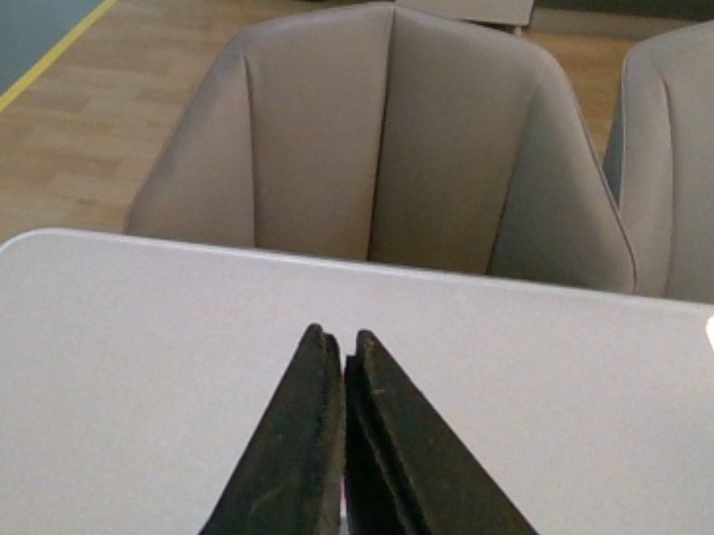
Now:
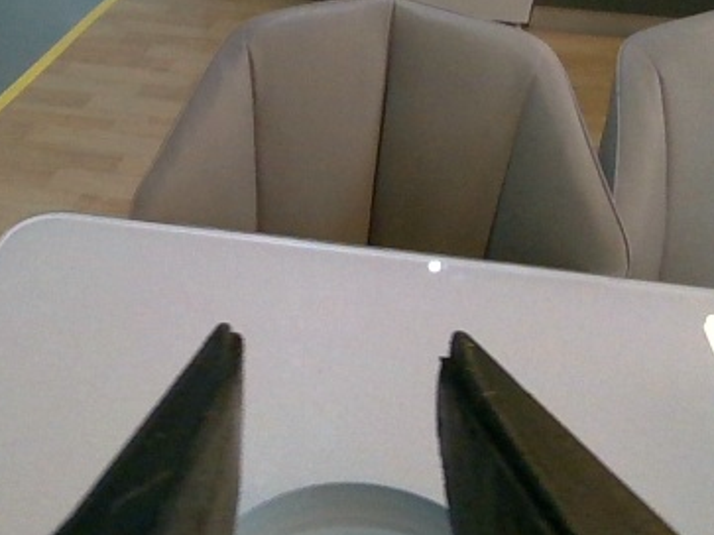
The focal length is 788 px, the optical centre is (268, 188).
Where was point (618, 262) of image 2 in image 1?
[624, 278]
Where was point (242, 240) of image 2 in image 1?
[240, 257]
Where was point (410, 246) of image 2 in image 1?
[411, 262]
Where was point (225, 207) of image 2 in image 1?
[222, 221]
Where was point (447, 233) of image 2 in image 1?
[449, 248]
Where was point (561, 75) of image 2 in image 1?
[565, 86]
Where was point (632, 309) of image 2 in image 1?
[638, 328]
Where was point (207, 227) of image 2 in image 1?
[204, 241]
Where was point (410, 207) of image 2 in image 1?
[411, 220]
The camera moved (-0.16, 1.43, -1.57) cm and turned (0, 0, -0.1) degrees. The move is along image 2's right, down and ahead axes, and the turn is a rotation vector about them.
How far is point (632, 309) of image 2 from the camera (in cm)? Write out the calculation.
In image 1: (638, 328)
Lens distortion: small
With the camera's turn undone = (638, 328) rotated by (0, 0, 0.1) degrees = (638, 329)
Shift in y = 329 - 309 = 20 px
Pixels from centre = 329 - 188 = 141 px
Depth = (focal length * move down - pixels from centre * move ahead) / shift = (788 * 1.43 - 141 * (-1.57)) / 20 = (1126.84 - (-221.37)) / 20 = 1348.21 / 20 = 67.4 cm
